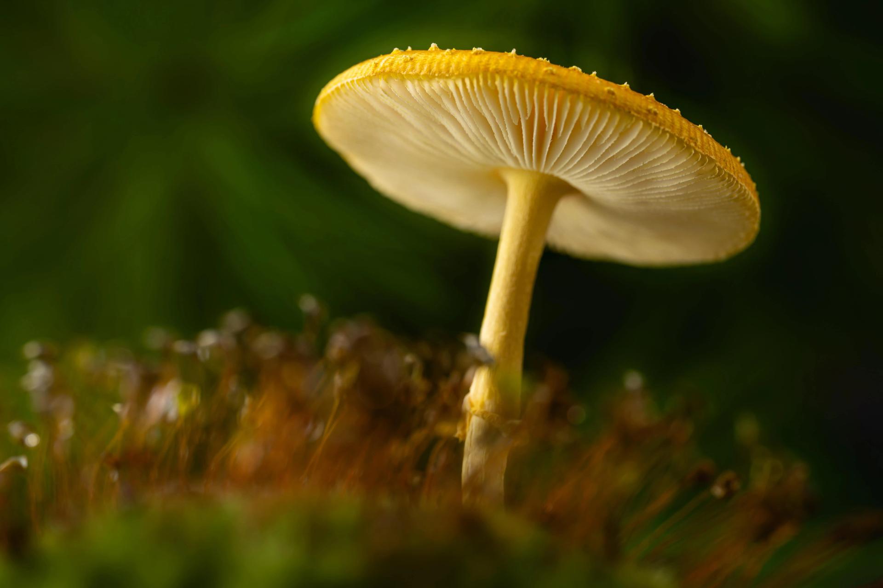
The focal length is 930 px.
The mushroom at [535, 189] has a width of 6 centimetres.
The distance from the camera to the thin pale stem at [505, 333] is 13 centimetres.
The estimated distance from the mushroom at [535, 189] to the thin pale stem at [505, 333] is 2 centimetres.
